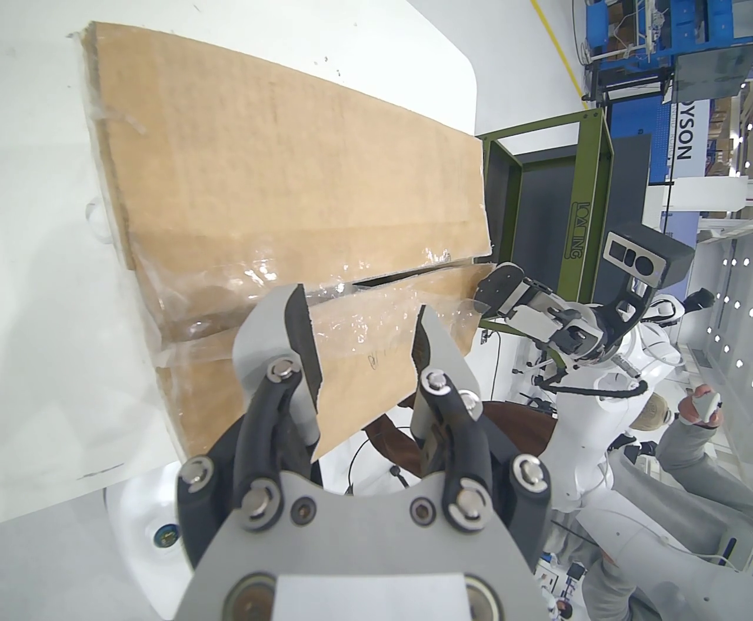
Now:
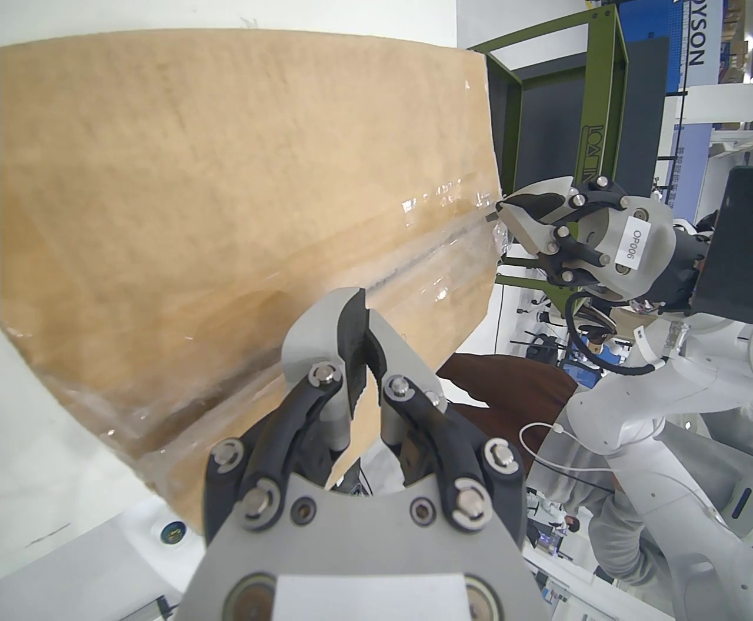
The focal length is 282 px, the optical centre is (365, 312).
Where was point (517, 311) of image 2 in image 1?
[512, 372]
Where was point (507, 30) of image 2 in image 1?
[511, 124]
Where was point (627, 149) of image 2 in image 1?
[613, 225]
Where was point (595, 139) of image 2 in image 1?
[583, 213]
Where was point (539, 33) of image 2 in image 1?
[538, 128]
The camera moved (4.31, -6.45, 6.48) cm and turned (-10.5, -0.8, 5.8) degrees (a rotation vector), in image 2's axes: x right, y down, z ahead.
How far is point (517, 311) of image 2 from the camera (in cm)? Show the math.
Same point in image 1: (512, 372)
Lens distortion: small
With the camera's turn undone = (512, 372) rotated by (10.5, 0.8, -5.8) degrees = (517, 305)
Disparity in y = 305 - 311 = -6 px, too small to triangulate
Depth by eye ≈ 289.5 cm
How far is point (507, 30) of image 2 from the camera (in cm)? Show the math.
Same point in image 1: (511, 124)
Lens distortion: too large to triangulate
Depth by eye ≈ 163.3 cm
